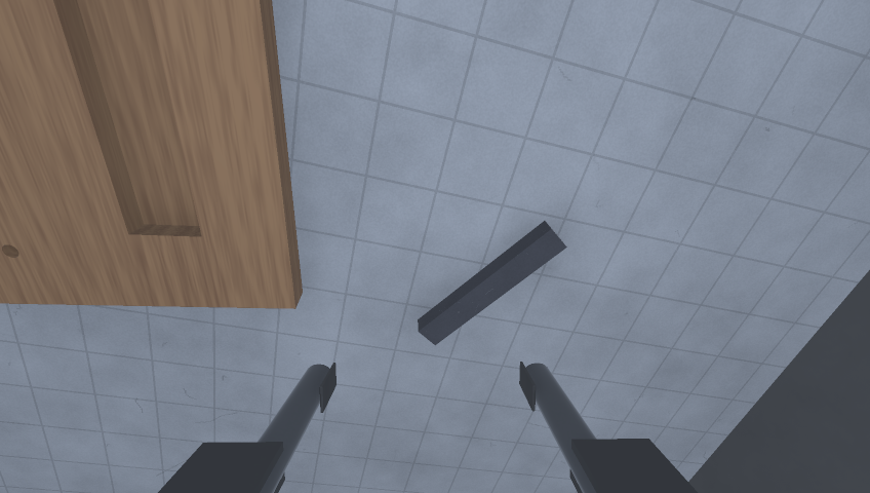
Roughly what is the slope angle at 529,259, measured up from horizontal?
0 deg.
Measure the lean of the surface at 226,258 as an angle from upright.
90 deg.
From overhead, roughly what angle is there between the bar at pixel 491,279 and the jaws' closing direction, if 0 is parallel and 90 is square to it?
43 deg.
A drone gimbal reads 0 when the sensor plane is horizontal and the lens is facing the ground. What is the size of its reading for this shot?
28 deg.
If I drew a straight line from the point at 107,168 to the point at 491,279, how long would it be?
15 centimetres.
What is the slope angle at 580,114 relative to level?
0 deg.
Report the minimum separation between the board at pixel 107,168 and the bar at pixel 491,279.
6 centimetres.
